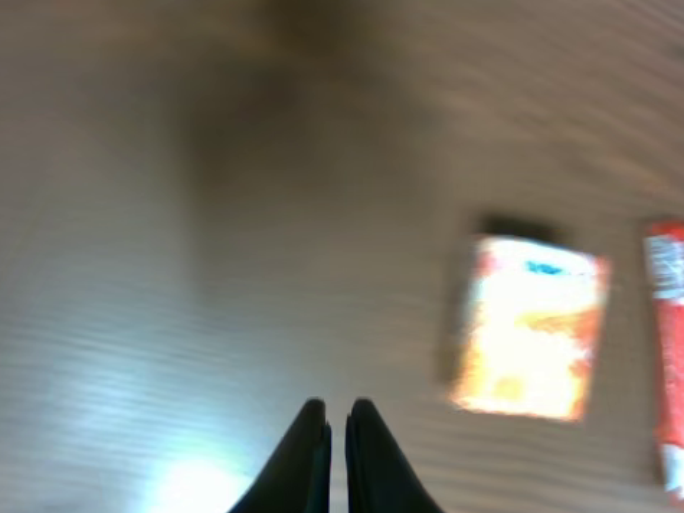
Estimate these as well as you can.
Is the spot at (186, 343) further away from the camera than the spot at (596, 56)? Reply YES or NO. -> NO
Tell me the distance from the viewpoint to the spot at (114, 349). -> 181 millimeters
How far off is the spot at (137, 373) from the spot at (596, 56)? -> 258 millimeters
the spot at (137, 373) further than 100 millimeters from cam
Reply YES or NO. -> YES
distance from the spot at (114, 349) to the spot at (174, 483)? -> 62 millimeters
